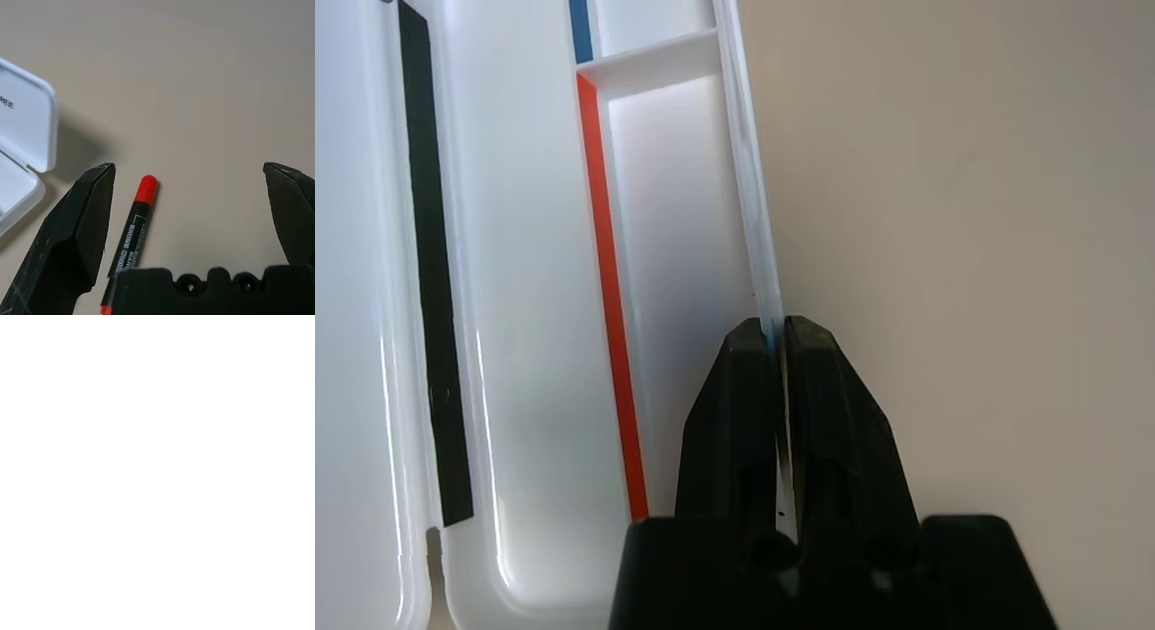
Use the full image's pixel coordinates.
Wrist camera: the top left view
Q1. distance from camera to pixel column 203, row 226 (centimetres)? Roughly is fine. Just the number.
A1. 23

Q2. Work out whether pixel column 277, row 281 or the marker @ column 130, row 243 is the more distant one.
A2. marker @ column 130, row 243

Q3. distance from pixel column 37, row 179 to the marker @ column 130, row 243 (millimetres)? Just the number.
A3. 109

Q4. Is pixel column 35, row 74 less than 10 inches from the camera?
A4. nope

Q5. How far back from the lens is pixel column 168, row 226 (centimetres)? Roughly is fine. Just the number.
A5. 23

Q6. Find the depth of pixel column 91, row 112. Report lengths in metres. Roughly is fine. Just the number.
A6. 0.33

